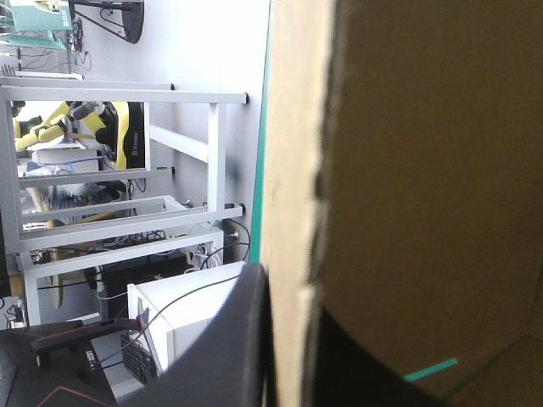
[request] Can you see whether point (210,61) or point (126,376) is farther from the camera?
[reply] point (210,61)
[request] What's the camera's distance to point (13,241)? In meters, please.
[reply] approximately 1.78 m
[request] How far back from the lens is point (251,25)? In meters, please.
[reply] approximately 2.18 m
